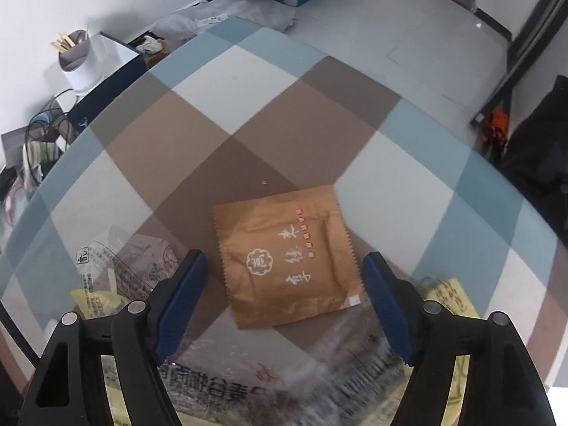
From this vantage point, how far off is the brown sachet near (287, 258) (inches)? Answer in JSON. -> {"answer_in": 4.7}
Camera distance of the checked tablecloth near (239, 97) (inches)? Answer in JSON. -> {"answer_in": 6.1}
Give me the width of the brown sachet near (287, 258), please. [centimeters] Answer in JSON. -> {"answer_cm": 6.4}
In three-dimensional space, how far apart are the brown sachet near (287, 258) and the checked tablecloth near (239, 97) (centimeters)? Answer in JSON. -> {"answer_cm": 10.2}
